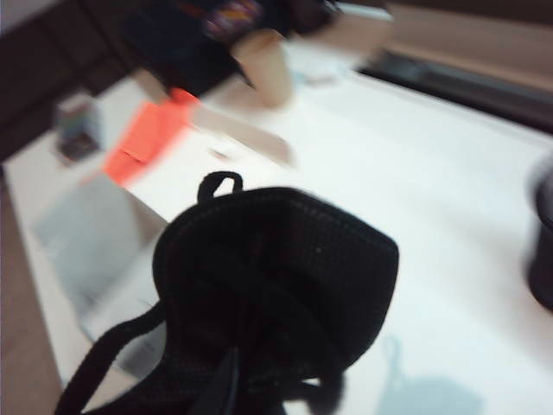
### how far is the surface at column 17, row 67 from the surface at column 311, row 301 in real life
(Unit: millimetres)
2584 mm

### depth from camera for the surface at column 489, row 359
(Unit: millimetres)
304 mm

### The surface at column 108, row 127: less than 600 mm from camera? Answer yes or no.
No

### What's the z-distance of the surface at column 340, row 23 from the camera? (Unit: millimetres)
739 mm

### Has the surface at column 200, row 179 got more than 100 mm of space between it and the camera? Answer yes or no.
Yes

